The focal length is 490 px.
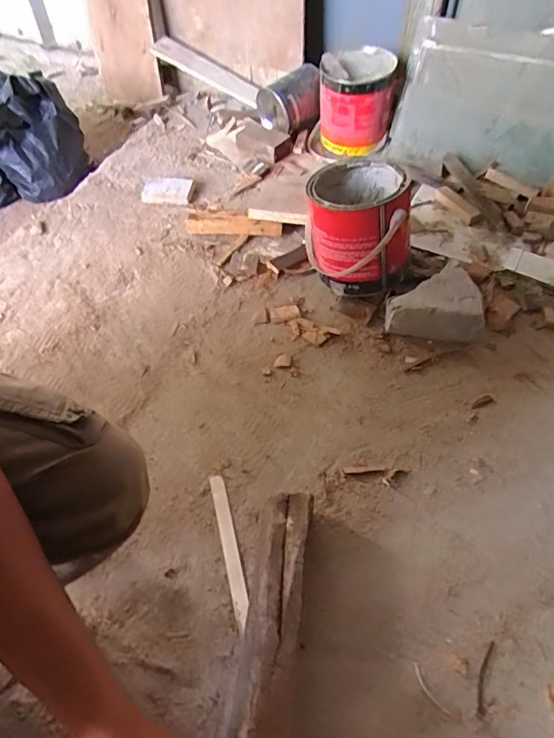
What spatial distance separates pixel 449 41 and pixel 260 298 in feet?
2.32

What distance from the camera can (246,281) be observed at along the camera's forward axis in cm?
84.9

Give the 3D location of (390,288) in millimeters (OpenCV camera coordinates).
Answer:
(183, -130, 797)

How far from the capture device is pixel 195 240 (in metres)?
0.91

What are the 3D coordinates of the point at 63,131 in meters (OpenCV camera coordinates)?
(-0.450, -0.501, 1.040)

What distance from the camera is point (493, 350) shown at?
2.487 feet

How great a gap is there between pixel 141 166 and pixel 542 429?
927mm

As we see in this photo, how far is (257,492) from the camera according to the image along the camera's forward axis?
625 millimetres

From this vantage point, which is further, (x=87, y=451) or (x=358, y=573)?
(x=358, y=573)

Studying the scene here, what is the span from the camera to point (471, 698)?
0.49 m

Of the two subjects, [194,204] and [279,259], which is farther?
[194,204]

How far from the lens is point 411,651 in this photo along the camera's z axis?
0.52 metres

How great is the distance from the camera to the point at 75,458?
0.39 metres

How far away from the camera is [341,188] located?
807mm

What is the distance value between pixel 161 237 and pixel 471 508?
699 mm

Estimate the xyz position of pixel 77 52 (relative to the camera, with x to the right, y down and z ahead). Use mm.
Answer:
(-599, -952, 1482)

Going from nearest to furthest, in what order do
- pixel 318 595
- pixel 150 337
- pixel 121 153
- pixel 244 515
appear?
pixel 318 595 < pixel 244 515 < pixel 150 337 < pixel 121 153

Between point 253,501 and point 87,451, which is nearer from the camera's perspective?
point 87,451

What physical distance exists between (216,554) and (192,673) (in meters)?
0.12

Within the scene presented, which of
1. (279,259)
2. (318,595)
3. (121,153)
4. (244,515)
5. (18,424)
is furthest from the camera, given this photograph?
(121,153)

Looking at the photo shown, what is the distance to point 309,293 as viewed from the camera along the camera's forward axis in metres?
0.82

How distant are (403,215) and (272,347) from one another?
26.7 centimetres

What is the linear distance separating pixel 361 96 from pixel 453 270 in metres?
0.46
